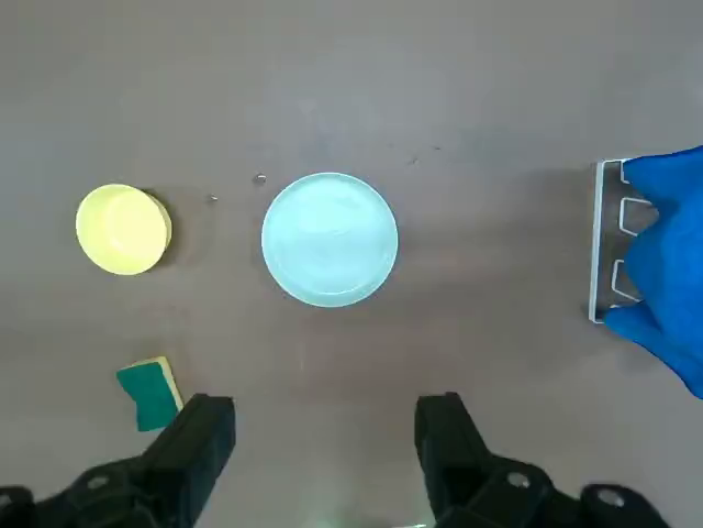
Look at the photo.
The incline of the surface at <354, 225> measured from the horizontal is 0°.
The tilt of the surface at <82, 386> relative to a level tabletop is 0°.
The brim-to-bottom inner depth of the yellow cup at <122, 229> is 3.7 cm.
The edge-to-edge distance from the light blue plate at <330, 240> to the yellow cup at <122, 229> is 11.7 cm.
